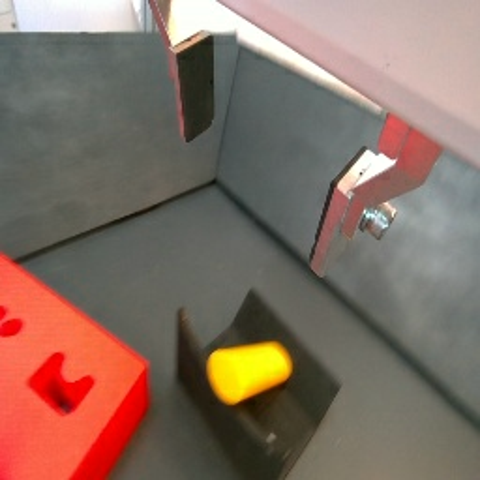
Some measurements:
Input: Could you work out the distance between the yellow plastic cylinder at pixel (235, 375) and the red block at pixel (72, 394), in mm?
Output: 131 millimetres
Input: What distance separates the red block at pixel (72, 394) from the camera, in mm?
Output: 230 millimetres
